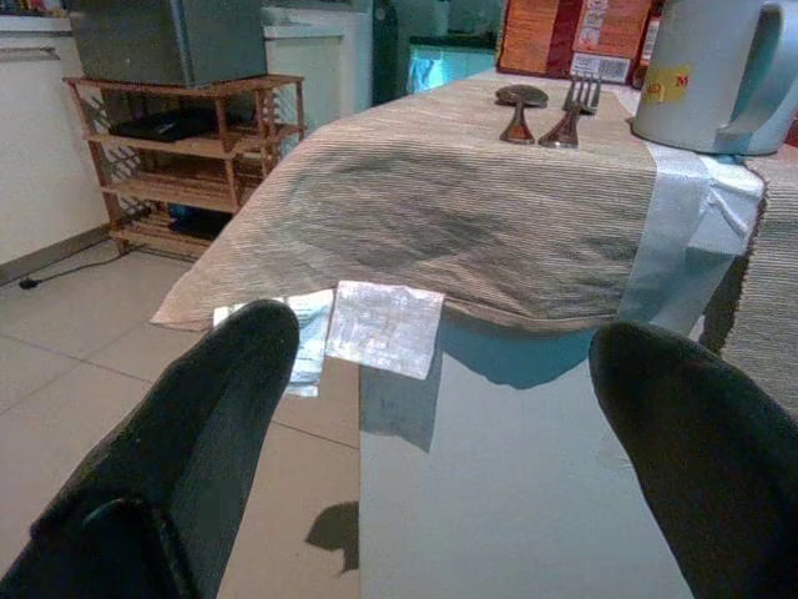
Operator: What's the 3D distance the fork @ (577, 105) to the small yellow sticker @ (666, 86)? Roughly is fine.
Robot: ~103 mm
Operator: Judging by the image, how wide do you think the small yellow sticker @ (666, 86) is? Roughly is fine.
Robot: ~18 mm
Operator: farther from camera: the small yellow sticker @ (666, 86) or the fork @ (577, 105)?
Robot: the fork
